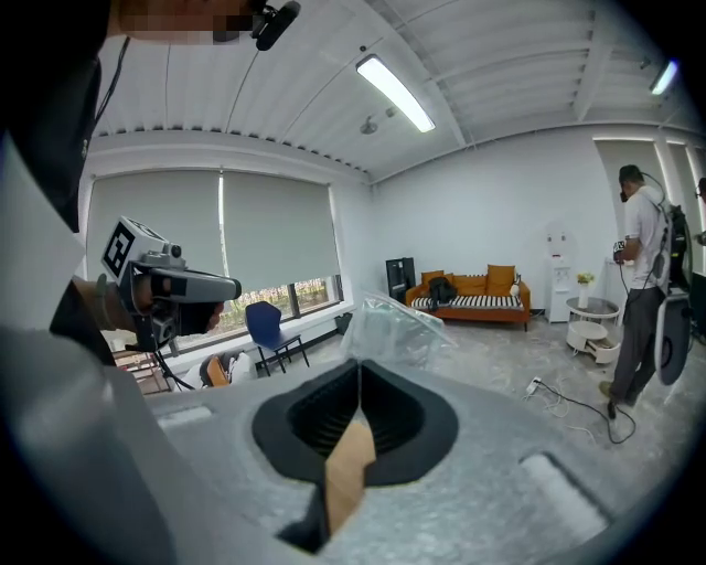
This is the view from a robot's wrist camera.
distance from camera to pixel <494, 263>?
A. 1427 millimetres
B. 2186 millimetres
B
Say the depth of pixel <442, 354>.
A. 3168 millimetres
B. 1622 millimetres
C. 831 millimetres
B
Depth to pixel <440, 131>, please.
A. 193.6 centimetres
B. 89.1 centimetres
A
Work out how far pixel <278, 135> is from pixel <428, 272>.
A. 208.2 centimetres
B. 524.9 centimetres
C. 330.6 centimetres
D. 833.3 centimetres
C
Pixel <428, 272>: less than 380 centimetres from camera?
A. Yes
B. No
A
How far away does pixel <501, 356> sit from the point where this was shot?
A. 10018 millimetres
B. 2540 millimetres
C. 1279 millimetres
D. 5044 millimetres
C
